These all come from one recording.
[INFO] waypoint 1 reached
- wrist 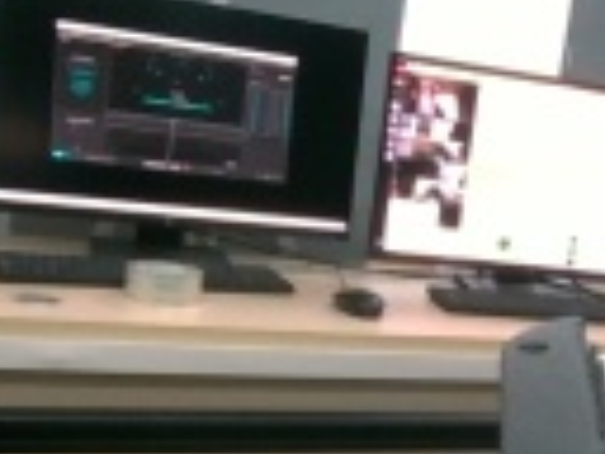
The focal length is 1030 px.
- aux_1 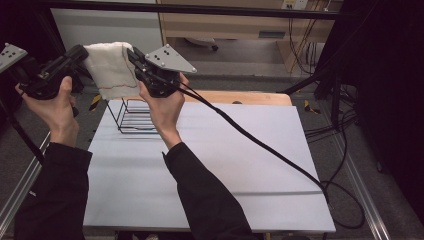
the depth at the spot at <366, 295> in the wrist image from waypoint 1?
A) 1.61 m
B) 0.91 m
A) 1.61 m

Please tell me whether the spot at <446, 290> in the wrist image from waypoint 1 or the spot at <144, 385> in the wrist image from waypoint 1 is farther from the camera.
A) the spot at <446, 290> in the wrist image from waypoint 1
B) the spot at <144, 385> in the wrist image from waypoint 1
A) the spot at <446, 290> in the wrist image from waypoint 1

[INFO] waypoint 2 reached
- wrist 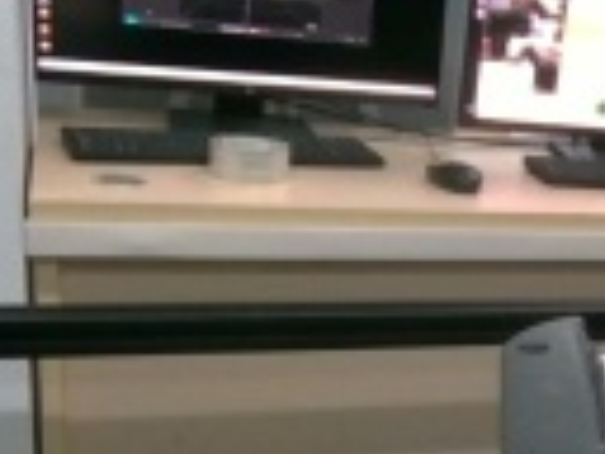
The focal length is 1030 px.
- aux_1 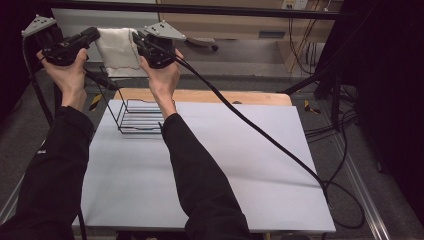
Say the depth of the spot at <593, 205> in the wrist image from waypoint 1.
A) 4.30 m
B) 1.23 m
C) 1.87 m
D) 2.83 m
C) 1.87 m

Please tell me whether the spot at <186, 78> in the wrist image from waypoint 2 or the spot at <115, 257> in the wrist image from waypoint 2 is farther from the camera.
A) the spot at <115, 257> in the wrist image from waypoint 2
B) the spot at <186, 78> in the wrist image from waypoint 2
B) the spot at <186, 78> in the wrist image from waypoint 2

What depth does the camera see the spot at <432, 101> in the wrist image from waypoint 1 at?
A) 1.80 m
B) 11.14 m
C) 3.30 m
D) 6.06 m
A) 1.80 m

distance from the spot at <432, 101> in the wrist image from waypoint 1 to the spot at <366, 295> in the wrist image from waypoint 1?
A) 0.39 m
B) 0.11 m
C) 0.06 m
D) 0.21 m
A) 0.39 m

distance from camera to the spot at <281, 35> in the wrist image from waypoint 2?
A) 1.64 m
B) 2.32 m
A) 1.64 m

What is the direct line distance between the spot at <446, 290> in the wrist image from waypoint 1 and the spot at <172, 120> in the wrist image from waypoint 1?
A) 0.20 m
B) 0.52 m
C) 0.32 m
B) 0.52 m

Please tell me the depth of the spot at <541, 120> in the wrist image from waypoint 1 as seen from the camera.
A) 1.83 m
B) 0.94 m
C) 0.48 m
A) 1.83 m

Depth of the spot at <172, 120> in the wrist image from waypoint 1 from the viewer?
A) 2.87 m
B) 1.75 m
B) 1.75 m

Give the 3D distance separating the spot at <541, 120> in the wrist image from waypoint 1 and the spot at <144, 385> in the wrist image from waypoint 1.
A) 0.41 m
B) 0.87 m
B) 0.87 m

